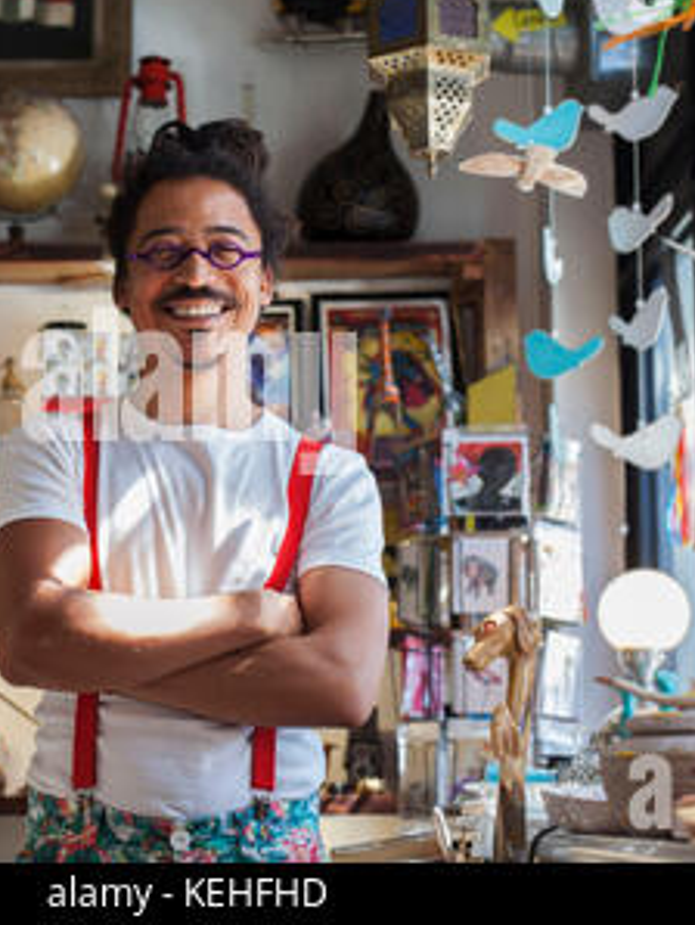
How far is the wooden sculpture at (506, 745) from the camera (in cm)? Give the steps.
Endpoints: (512, 604), (494, 861)
Actual size ~ 27.0 cm
Size in pixels = sqrt((512 - 494)**2 + (861 - 604)**2) = 258 px
Focal length ~ 1770 px
Depth = focal length * actual size / size in pixels = 1770 * 27.0 / 258 = 185.2 cm
